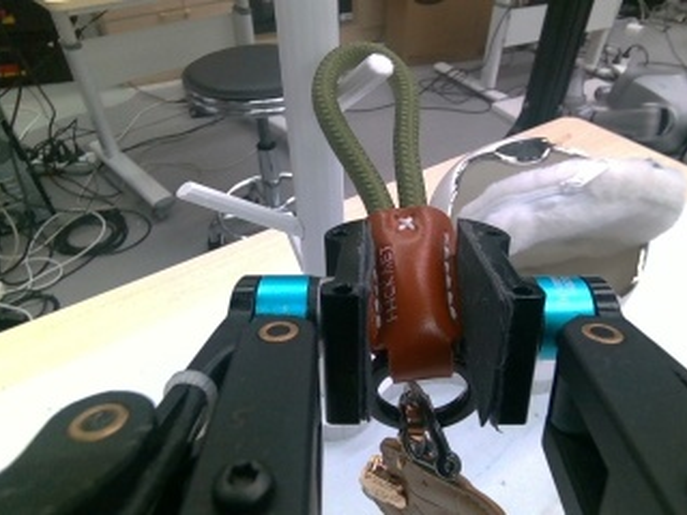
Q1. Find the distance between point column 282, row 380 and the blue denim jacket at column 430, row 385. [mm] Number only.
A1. no blue denim jacket in view

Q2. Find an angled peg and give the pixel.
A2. column 239, row 204

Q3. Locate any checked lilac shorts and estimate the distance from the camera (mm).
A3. can't see any checked lilac shorts

